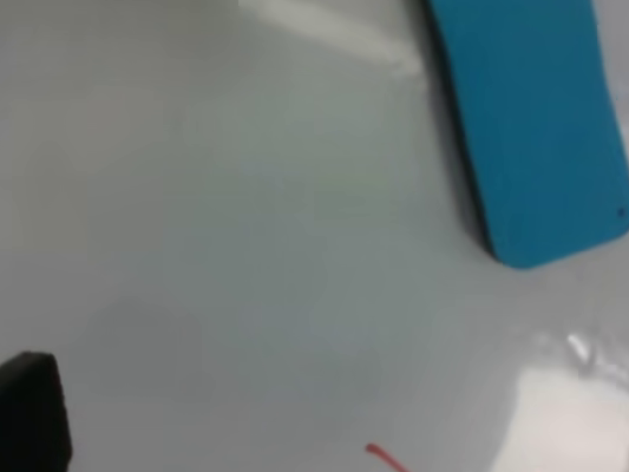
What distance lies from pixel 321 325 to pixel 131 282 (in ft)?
0.208

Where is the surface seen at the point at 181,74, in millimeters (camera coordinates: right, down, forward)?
(-42, -51, 229)

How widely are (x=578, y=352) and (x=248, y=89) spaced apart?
146mm

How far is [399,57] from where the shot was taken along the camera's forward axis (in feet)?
0.784

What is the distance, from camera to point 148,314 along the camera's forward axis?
0.230m

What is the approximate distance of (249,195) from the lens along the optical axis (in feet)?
0.768

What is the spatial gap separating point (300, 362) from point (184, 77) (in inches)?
3.96

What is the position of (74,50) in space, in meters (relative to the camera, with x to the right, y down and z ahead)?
(-0.074, -0.058, 0.224)

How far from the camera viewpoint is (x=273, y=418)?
0.785 feet

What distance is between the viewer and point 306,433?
24.1 centimetres

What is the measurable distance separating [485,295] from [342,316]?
0.166 ft

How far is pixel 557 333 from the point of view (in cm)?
25.3

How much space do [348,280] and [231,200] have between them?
0.047 m

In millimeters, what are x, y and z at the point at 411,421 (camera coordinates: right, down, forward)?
(33, 64, 248)

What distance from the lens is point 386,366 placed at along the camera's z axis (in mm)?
245

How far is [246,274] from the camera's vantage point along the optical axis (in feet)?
0.771

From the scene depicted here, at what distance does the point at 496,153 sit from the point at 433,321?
60 mm

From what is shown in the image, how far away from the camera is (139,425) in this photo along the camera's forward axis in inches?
9.12
